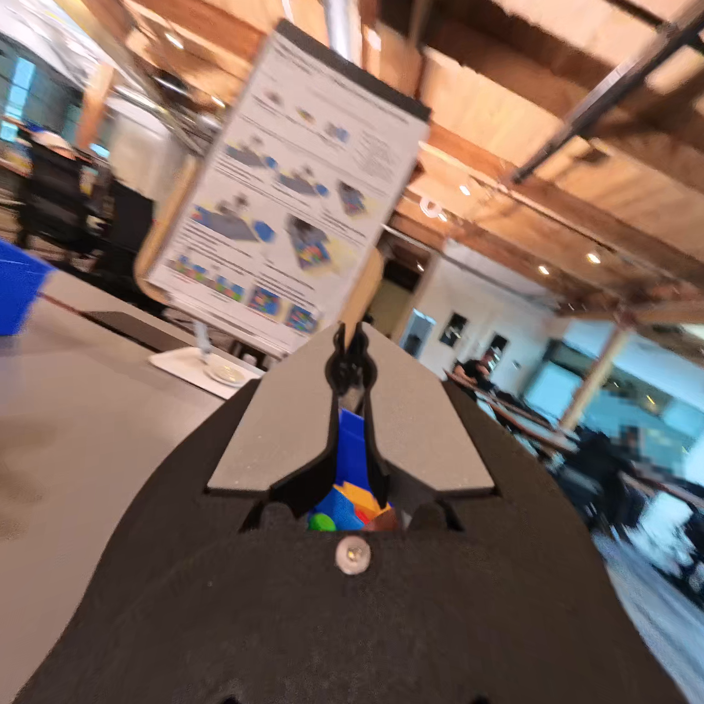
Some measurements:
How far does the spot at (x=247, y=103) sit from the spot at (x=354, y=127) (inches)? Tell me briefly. Estimated: 6.7 inches.
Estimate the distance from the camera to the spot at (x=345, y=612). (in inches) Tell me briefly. About 1.7 inches from the camera.
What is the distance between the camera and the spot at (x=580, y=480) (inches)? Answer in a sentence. I'd say 94.8 inches.
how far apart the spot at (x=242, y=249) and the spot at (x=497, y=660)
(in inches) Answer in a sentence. They're about 19.8 inches apart.
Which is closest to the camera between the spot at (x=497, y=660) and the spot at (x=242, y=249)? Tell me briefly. Should be the spot at (x=497, y=660).
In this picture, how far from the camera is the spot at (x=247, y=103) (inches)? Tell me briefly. About 18.0 inches.
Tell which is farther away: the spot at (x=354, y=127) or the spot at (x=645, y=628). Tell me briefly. The spot at (x=645, y=628).
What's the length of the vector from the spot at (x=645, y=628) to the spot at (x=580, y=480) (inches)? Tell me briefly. approx 35.6 inches
